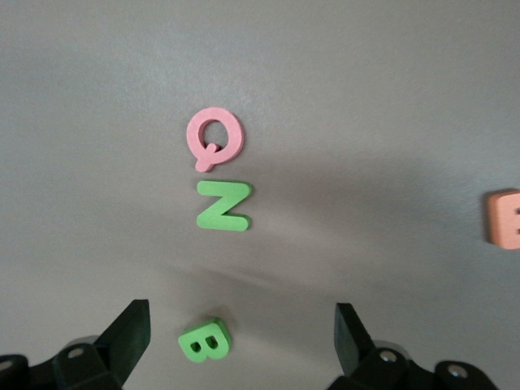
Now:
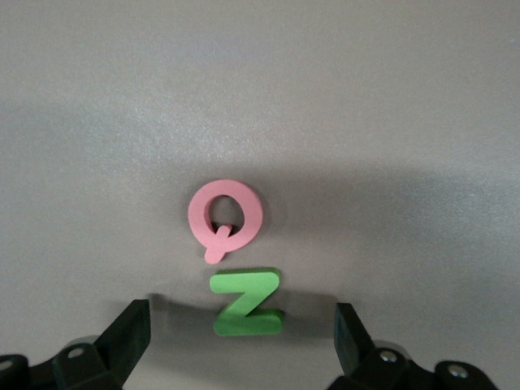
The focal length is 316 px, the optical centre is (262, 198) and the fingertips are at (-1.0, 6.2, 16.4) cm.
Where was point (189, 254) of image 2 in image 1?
[184, 165]
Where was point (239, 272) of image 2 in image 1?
[220, 181]
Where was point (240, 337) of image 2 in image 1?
[216, 230]
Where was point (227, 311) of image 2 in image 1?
[207, 209]
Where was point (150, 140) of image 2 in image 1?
[164, 72]
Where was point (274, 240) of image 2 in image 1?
[250, 161]
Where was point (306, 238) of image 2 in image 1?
[276, 163]
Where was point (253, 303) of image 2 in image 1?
[228, 205]
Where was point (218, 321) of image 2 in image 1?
[200, 216]
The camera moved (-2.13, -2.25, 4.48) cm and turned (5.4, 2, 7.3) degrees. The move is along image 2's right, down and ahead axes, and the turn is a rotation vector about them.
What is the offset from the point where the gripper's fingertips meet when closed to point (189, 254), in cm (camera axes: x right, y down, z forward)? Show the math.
Same point in image 1: (184, 165)
Lens distortion: small
Without the rotation = (184, 165) rotated by (-5.4, -2, -7.3) degrees = (171, 206)
Parallax in y = 206 - 254 = -48 px
Pixels from centre = 206 - 198 = 8 px
Depth = (focal length · move down - pixels from centre · move ahead) / parallax = (316 · (-2.25) - 8 · 4.48) / (-48) = (-711 - 35.84) / (-48) = -746.84 / (-48) = 15.6 cm
Right of the camera = (x - centre x) · depth / focal length = (189 - 262) · 15.6 / 316 = -3.6 cm
Down from the camera = (y - centre y) · depth / focal length = (254 - 198) · 15.6 / 316 = 2.8 cm
Offset = (right, down, depth) - fingertips = (-3.6, 2.8, 15.6) - (-1.0, 6.2, 16.4) = (-2.6, -3.4, -0.8) cm
Between the fingers? no
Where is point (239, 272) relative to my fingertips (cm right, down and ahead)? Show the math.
Same point in image 1: (220, 181)
Lens distortion: small
Without the rotation = (220, 181) rotated by (-5.4, -2, -7.3) degrees = (209, 217)
Parallax in y = 217 - 272 = -55 px
Pixels from centre = 217 - 198 = 19 px
Depth = (focal length · move down - pixels from centre · move ahead) / parallax = (316 · (-2.25) - 19 · 4.48) / (-55) = (-711 - 85.12) / (-55) = -796.12 / (-55) = 14.5 cm
Right of the camera = (x - centre x) · depth / focal length = (239 - 262) · 14.5 / 316 = -1.1 cm
Down from the camera = (y - centre y) · depth / focal length = (272 - 198) · 14.5 / 316 = 3.4 cm
Offset = (right, down, depth) - fingertips = (-1.1, 3.4, 14.5) - (-1.0, 6.2, 16.4) = (-0.1, -2.8, -1.9) cm
Between the fingers? no
